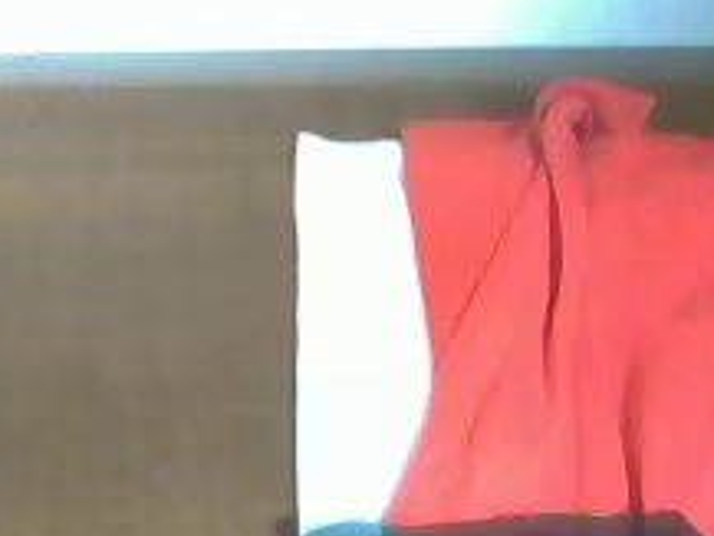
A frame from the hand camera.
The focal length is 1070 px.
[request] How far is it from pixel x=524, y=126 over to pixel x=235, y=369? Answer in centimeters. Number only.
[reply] 23.6
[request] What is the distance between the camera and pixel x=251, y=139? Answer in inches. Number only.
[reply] 25.2
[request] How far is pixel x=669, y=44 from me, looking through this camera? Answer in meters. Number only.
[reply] 0.772
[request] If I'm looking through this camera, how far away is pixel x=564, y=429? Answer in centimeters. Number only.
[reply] 51.8
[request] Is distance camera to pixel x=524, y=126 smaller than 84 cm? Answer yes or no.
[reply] Yes
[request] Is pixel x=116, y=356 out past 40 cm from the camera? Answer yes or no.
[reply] Yes
